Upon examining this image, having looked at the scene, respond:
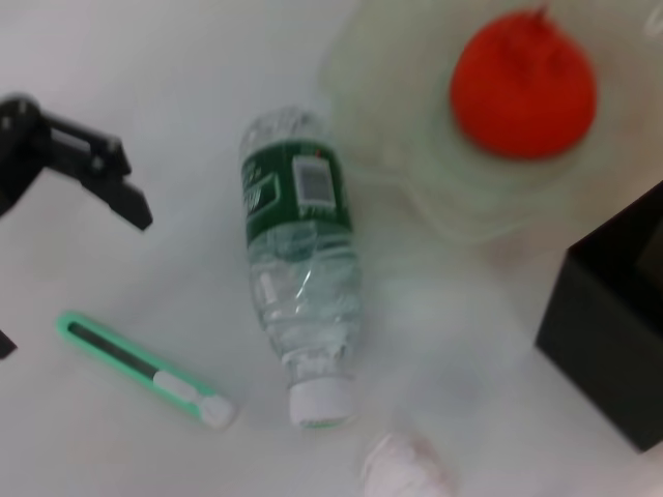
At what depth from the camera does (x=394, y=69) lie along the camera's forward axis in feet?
1.313

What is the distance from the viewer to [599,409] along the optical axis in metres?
0.305

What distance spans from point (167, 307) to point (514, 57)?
0.800 ft

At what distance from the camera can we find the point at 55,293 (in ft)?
1.290

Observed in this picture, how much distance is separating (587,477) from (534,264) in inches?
4.44

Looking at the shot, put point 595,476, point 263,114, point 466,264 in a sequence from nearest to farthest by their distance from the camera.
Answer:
1. point 595,476
2. point 466,264
3. point 263,114

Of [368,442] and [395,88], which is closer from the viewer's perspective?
[368,442]

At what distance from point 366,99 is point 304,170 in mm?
84

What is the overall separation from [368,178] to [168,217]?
13.2 centimetres

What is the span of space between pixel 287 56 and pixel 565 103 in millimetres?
207

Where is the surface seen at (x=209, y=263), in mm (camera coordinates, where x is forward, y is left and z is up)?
(385, 79, -8)

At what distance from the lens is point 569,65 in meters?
0.342

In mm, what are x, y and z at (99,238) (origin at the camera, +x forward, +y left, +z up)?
(408, 154, 7)

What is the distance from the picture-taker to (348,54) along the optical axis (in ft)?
1.252

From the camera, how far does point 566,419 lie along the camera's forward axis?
0.309 m

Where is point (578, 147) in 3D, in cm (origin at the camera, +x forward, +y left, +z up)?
(37.4, -14.2, 6.1)

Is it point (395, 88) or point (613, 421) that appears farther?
point (395, 88)

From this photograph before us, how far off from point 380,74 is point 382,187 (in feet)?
0.237

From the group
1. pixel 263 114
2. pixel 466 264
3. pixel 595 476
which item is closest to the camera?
pixel 595 476

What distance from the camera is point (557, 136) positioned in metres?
0.348

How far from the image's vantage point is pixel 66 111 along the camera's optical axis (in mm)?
467

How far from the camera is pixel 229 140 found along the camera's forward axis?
429 millimetres

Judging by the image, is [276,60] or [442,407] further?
[276,60]
